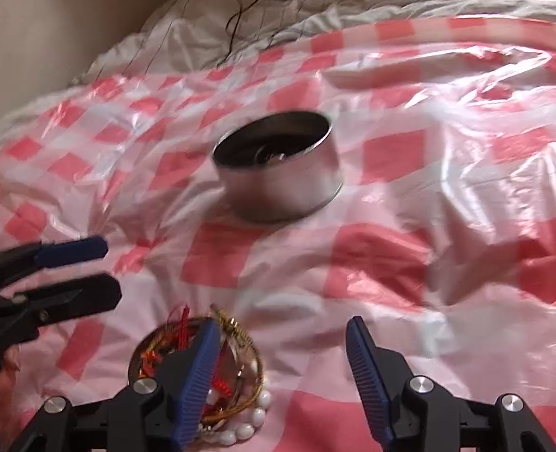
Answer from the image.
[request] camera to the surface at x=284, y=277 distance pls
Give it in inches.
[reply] It's roughly 7.5 in from the lens.
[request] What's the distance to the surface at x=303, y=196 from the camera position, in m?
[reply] About 0.228 m from the camera.
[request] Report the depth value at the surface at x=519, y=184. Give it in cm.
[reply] 15.4 cm or so.
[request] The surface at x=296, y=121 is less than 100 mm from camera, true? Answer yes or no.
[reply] No
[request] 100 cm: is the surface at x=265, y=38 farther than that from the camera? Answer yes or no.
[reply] No
